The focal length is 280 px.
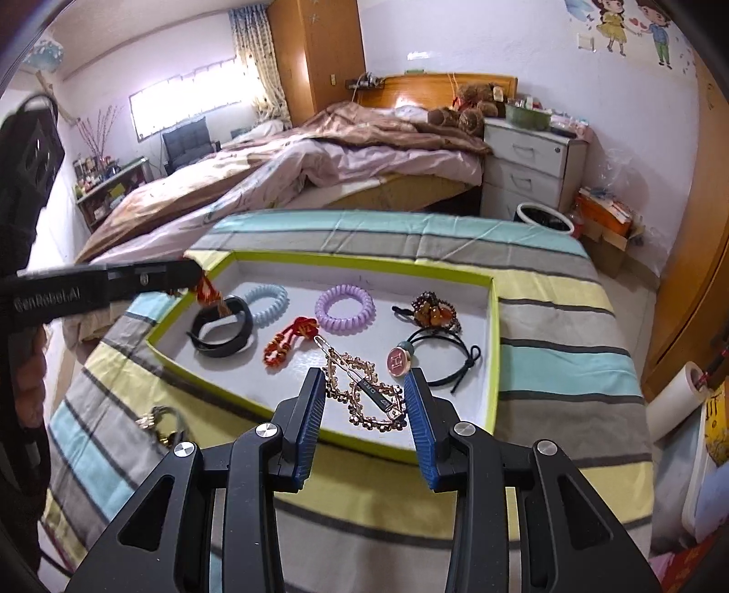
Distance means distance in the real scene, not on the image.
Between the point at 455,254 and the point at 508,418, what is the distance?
7.56 inches

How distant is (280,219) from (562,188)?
1083 mm

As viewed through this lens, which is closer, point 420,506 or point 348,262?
point 420,506

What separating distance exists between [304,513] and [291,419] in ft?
0.314

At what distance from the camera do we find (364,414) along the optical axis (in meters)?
0.122

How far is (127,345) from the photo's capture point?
0.778ft

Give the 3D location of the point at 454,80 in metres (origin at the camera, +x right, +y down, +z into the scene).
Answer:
(0.570, -1.401, 1.248)

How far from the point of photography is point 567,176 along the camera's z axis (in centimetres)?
82.3

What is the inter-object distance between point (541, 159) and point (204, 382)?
1.228 m

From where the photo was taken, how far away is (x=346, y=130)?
1.089 metres

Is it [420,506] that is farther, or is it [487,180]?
[487,180]

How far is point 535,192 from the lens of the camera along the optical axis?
0.939 m

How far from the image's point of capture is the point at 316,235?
36.1 centimetres

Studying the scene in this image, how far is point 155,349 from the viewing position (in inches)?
7.50

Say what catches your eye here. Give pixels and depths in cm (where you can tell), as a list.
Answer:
- shallow tray (495, 347): 16.7 cm
- gold chain hair clip (365, 395)

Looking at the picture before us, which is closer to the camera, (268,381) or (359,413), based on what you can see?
(359,413)

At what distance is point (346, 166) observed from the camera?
86.2 cm

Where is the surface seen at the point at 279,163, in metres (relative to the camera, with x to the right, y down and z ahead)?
(-0.230, -0.398, 0.687)
